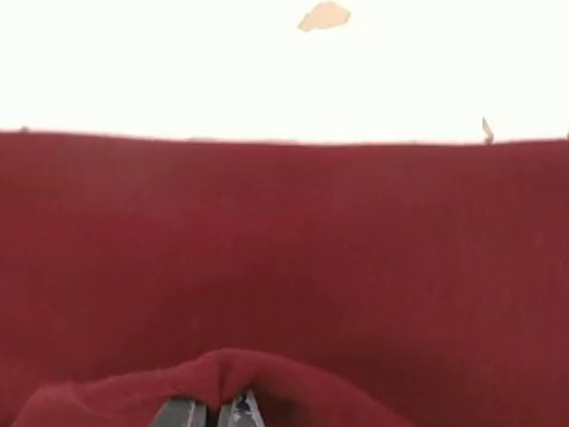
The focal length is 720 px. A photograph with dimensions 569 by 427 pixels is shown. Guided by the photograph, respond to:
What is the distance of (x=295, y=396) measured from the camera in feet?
0.62

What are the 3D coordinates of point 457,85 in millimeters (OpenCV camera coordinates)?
(56, -41, 240)

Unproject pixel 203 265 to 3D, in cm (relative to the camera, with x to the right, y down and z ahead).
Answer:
(-2.7, 1.8, 24.0)

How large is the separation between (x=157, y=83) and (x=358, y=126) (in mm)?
72

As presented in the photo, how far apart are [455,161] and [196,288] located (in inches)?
3.72

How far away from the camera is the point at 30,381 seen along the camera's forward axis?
24.6 centimetres

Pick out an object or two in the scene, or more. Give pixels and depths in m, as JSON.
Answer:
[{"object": "maroon shirt", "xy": [483, 280], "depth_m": 0.229}]

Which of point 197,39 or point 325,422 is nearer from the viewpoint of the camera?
point 325,422

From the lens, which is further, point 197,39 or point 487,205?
point 197,39

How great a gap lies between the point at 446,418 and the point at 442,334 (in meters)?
0.03

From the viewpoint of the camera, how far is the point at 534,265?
8.94 inches

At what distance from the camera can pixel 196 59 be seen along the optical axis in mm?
254

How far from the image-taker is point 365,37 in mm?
245

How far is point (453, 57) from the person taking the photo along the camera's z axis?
0.24 metres

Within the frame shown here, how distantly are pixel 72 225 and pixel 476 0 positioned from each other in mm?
154

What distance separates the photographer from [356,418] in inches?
7.88

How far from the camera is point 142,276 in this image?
0.24 metres

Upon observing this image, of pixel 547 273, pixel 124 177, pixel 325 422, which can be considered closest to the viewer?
pixel 325 422
